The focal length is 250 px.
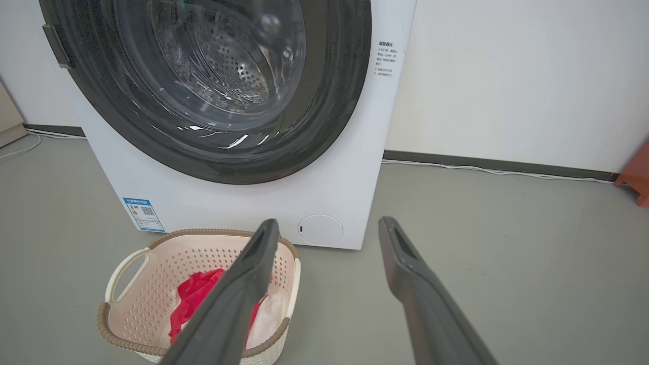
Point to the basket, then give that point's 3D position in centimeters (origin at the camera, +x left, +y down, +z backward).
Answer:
(152, 284), at (32.6, 19.5, -46.4)

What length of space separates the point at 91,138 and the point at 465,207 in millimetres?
1001

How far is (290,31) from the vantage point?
0.371m

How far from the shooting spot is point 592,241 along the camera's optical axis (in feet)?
2.257

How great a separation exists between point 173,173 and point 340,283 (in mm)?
442

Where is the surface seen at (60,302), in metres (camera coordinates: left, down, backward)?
(0.579, 0.266, -0.513)

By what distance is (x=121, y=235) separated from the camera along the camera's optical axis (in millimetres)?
670

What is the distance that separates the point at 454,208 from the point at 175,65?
0.827 meters

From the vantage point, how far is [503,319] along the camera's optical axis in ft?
1.688

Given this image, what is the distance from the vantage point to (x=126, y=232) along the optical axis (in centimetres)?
67.9

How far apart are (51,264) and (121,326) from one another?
411mm

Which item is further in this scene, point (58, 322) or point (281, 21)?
point (58, 322)

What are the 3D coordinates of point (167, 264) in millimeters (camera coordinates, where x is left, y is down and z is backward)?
(314, 167, -493)

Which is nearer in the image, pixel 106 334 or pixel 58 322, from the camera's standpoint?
pixel 106 334

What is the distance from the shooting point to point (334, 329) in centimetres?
49.2

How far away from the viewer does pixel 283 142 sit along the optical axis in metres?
0.445

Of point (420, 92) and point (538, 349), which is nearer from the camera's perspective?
point (538, 349)

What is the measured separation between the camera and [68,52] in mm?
365
